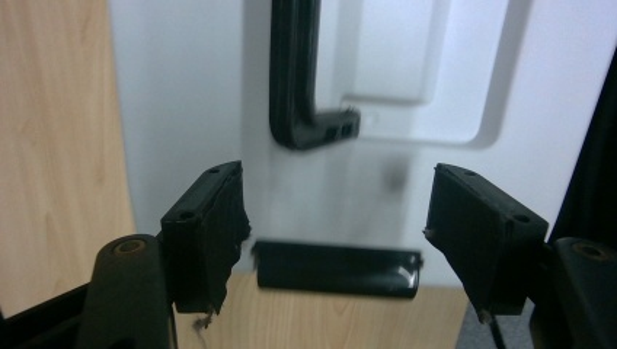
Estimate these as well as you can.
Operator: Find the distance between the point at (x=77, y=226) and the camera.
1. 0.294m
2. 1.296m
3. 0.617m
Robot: 1.
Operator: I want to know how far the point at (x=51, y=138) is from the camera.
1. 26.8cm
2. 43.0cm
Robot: 1.
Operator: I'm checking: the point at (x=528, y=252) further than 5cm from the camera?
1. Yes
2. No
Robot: 1.
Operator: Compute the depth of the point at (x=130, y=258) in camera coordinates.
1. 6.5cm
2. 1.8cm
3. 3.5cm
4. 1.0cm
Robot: 1.
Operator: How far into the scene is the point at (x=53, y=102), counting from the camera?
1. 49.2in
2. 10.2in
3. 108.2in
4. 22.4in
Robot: 2.
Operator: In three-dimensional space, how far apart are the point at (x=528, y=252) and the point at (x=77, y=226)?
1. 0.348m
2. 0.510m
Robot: 1.
